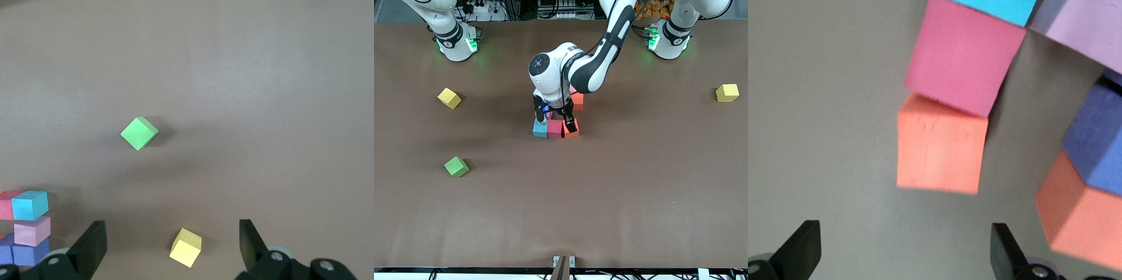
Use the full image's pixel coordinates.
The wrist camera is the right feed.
Say whether the pale pink foam cube located at [1116, 6] is less than 3 inches from the pincer tips. (Y/N)
N

